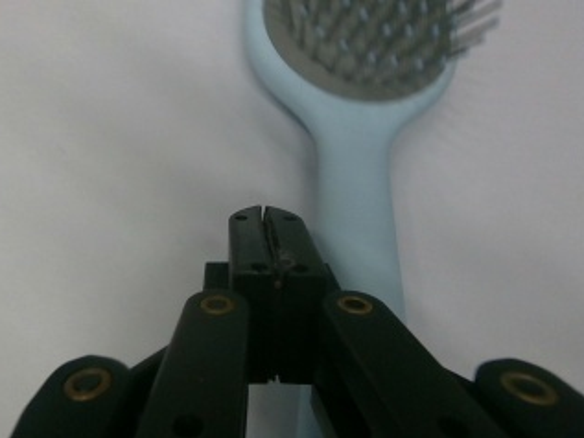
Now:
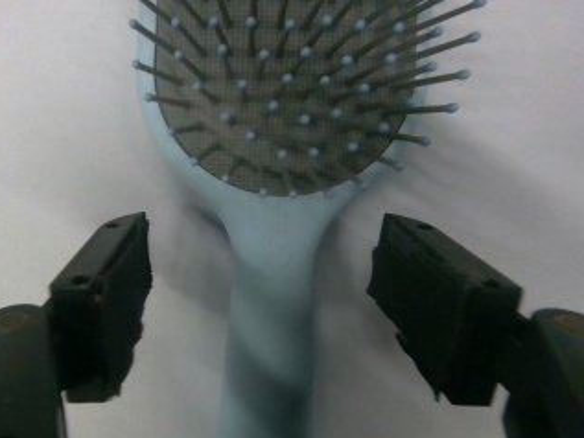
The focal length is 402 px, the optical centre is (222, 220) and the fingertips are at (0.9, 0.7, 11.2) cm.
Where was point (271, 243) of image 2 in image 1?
[354, 142]
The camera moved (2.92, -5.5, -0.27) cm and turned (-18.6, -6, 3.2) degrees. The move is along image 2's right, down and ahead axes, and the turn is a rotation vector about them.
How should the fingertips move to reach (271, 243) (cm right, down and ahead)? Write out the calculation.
In image 1: (354, 142)
Lens distortion: small
Without the rotation = (354, 142) rotated by (18.6, 6, -3.2) degrees = (415, -26)
Parallax in y = -26 − 243 = -269 px
Pixels from centre = -26 − 220 = -246 px
Depth = (focal length × move down − pixels from centre × move ahead) / parallax = (402 × (-5.5) − (-246) × (-0.27)) / (-269) = (-2211 − 66.42) / (-269) = -2277.42 / (-269) = 8.5 cm
Right of the camera = (x − centre x) × depth / focal length = (271 − 222) × 8.5 / 402 = 1.0 cm
Down from the camera = (y − centre y) × depth / focal length = (243 − 220) × 8.5 / 402 = 0.5 cm
Offset = (right, down, depth) − fingertips = (1.0, 0.5, 8.5) − (0.9, 0.7, 11.2) = (0.1, -0.2, -2.7) cm
If I closed now, would that point be between the fingertips? maybe
